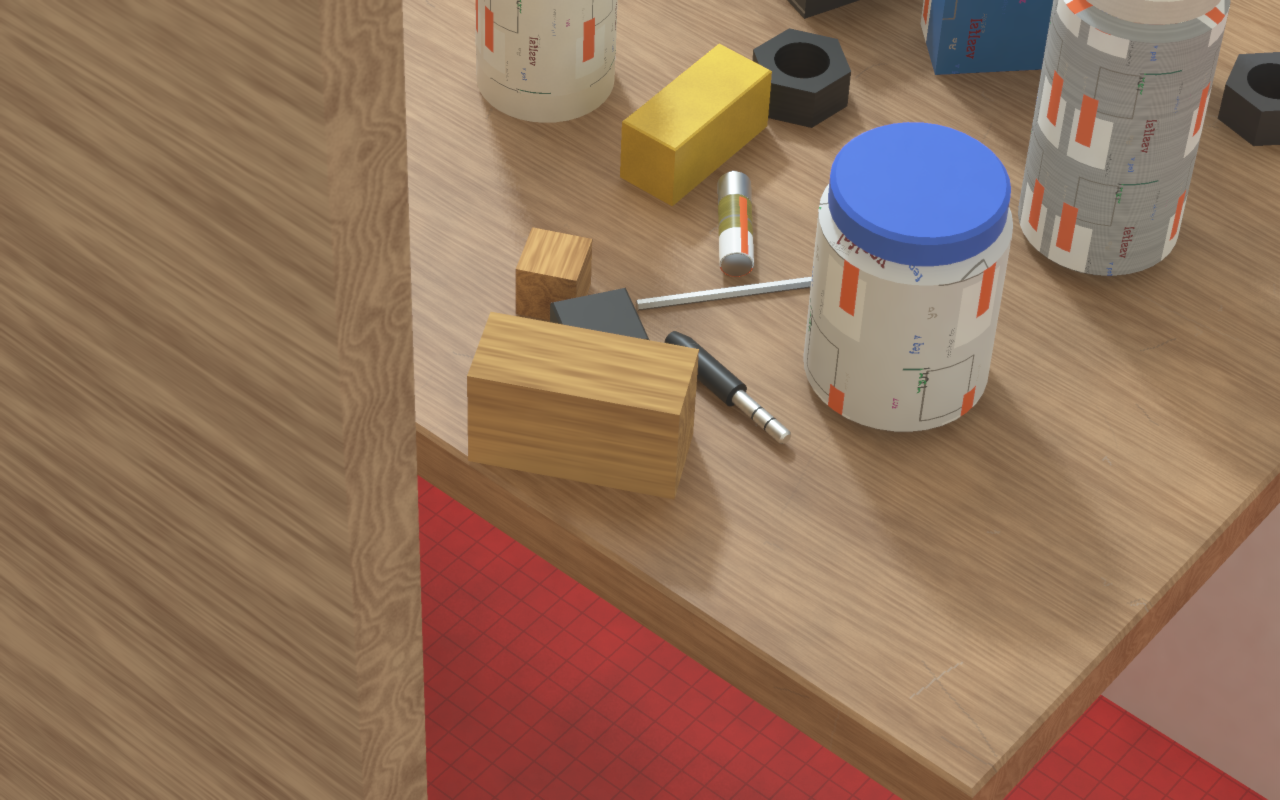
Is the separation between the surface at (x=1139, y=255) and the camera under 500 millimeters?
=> No
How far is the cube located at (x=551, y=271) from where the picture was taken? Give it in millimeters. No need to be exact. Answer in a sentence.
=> Measured from the camera, the cube located at (x=551, y=271) is 1204 millimeters away.
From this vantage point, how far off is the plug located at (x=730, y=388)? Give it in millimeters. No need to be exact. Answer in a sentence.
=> The camera sees the plug located at (x=730, y=388) at a depth of 1183 millimeters.
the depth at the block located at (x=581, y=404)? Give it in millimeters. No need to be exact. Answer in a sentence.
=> In camera coordinates, the block located at (x=581, y=404) has a depth of 1129 millimeters.
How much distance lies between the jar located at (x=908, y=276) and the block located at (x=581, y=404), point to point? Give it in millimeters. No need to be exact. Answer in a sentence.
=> As the crow flies, the jar located at (x=908, y=276) to the block located at (x=581, y=404) is 132 millimeters.
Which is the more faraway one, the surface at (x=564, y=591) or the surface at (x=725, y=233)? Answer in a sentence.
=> Of the surface at (x=564, y=591) and the surface at (x=725, y=233), the more distant from the viewpoint is the surface at (x=564, y=591).
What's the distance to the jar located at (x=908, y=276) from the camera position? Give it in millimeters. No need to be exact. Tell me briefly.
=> The jar located at (x=908, y=276) sits 1118 millimeters from the camera.
